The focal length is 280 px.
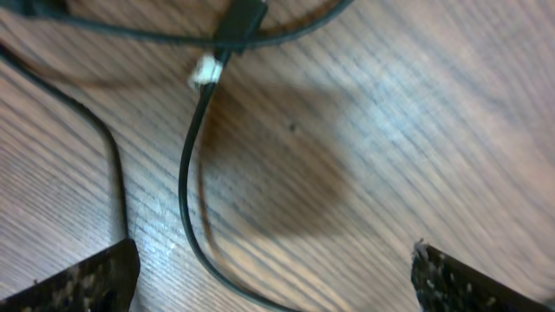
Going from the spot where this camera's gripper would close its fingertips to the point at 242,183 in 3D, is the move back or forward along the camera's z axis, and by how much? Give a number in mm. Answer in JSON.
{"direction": "forward", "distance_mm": 36}

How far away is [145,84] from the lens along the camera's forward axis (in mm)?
115

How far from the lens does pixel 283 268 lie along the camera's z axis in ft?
0.485

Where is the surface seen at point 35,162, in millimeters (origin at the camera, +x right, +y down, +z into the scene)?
(-109, 3, 125)

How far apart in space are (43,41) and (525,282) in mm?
262

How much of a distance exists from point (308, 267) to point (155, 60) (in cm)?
12.2

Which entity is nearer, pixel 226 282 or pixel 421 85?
pixel 421 85

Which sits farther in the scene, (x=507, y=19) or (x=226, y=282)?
(x=226, y=282)

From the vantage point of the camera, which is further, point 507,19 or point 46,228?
point 46,228

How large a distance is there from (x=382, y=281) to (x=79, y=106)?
170 mm

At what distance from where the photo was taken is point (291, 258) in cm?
14.6

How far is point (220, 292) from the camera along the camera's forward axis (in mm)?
152

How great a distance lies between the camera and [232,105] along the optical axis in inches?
4.68

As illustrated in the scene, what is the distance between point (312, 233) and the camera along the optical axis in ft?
0.463

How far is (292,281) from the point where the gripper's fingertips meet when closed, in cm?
6.5

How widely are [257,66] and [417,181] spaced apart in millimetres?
91

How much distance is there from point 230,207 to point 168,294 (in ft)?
0.208

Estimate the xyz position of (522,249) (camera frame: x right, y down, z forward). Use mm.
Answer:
(130, 49, 149)

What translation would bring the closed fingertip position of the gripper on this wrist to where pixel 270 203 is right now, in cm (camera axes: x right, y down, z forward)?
(-0.3, -1.1, 4.0)

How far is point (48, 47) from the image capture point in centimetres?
10.9

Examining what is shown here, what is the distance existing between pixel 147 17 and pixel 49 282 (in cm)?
9.3

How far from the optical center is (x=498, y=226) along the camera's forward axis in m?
0.143

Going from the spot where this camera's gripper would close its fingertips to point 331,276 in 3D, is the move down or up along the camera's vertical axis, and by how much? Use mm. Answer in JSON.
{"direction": "down", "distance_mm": 30}

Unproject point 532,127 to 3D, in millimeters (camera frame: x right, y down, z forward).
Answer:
(115, -13, 126)

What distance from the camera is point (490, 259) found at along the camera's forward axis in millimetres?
150
